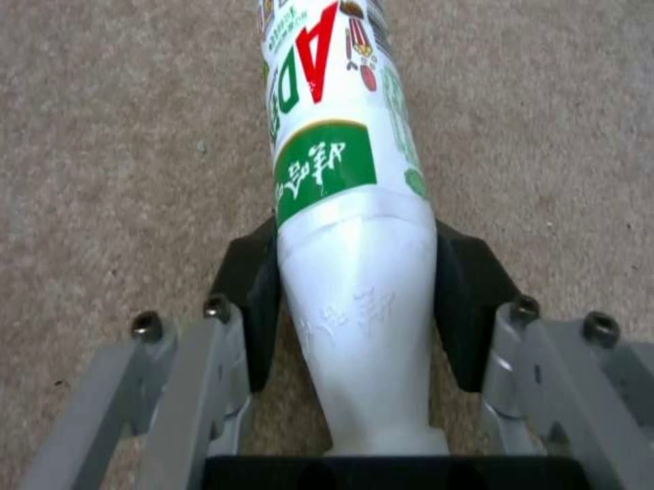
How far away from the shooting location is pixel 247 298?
0.090 meters

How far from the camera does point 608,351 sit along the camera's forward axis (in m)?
0.074

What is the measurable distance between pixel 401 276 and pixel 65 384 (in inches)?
5.74

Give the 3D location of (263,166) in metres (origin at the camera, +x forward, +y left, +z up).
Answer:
(0.181, 0.035, 0.032)

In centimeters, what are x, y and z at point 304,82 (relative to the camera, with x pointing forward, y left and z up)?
(11.3, 0.8, 4.1)

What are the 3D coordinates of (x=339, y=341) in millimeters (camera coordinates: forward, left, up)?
(97, -3, -21)

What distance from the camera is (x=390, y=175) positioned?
0.336 ft

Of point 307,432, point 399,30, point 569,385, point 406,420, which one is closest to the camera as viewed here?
point 569,385

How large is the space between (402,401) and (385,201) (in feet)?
0.145

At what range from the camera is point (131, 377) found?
0.075 m

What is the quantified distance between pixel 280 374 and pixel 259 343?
0.062 m

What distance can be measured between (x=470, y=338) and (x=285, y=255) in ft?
0.188

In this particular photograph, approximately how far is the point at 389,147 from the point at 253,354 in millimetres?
63

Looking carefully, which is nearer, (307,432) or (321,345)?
(321,345)

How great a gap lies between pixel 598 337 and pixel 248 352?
86 millimetres

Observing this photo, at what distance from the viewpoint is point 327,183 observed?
0.101 m

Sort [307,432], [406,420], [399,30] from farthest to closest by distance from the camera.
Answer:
[399,30] > [307,432] > [406,420]

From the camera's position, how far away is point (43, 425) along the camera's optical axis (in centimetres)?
13.6

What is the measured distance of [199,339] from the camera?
7.5 centimetres

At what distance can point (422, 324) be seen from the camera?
0.102 meters

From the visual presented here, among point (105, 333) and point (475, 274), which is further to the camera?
point (105, 333)

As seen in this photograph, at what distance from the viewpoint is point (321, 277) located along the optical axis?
9.9cm
